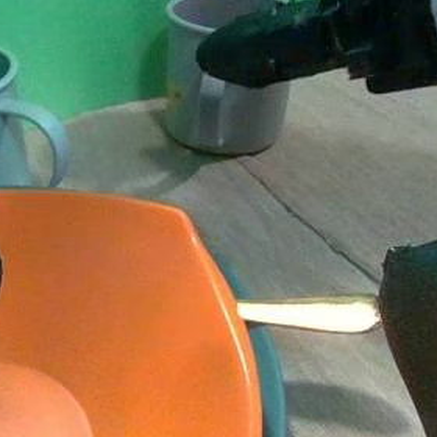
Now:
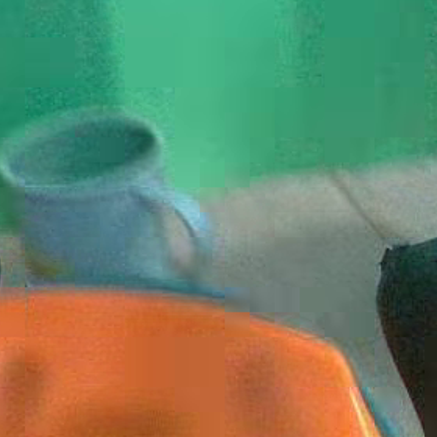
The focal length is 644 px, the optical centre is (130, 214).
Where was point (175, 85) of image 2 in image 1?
[22, 13]
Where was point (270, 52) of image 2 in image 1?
out of view
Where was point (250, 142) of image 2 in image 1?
[96, 66]
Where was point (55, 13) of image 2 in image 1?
out of view
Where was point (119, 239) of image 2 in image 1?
out of view
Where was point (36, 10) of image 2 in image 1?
out of view
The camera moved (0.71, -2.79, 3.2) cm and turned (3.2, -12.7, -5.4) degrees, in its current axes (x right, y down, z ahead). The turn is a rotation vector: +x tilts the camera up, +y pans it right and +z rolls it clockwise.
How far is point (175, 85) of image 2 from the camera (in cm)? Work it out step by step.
Same point in image 1: (22, 13)
Lens distortion: small
Without the rotation = (22, 13) rotated by (-3.2, 12.7, 5.4) degrees = (183, 51)
Parallax in y = 51 - 85 = -34 px
Pixels from centre = 51 - 214 = -163 px
Depth = (focal length · move down - pixels from centre · move ahead) / parallax = (644 · (-2.79) - (-163) · 3.2) / (-34) = (-1796.76 - (-521.6)) / (-34) = -1275.16 / (-34) = 37.5 cm
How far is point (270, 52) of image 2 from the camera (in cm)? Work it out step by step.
Same point in image 1: out of view, so can't triangulate
Depth by eye ≈ 37.7 cm
